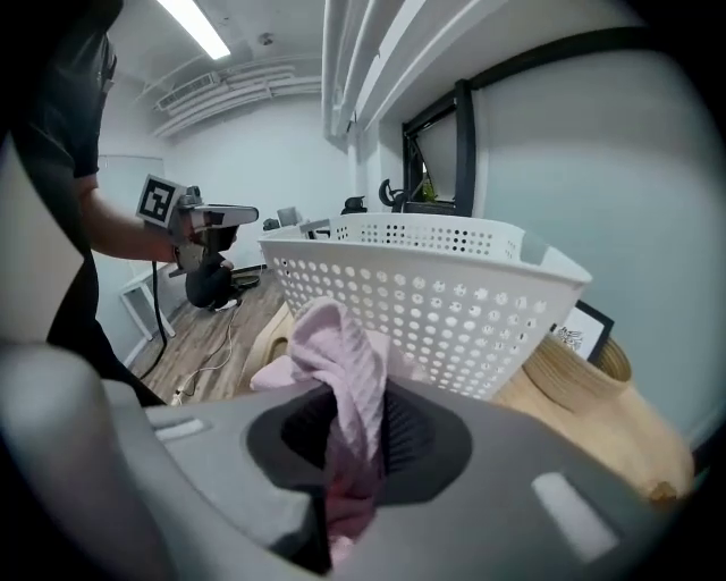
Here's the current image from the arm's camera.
The vector from the surface at (x=267, y=203) to the basket seen at (x=454, y=306) has a length of 3.2 m.
The estimated depth of the surface at (x=267, y=203) from the camera is 2.4 m.
The real-world distance between the surface at (x=246, y=153) and the surface at (x=337, y=156) is approximately 1.5 m.
The segment joining the surface at (x=430, y=200) and the surface at (x=433, y=296) has a length of 2.1 m.
Measured from the camera, the surface at (x=337, y=156) is 2.3 m away.
